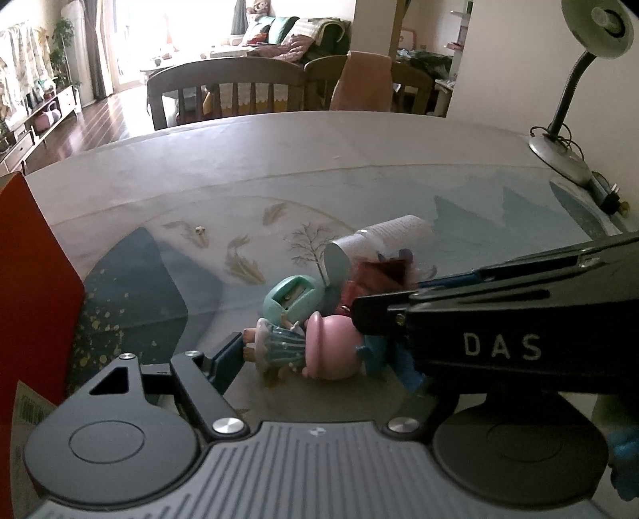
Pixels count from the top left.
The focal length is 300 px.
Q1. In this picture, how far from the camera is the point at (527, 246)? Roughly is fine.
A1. Roughly 26 cm

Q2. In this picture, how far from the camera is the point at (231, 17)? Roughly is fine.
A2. Roughly 305 cm

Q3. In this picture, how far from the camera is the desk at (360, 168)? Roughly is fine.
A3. Roughly 32 cm

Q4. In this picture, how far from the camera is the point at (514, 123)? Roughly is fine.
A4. Roughly 76 cm

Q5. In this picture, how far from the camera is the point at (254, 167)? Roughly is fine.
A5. Roughly 30 cm

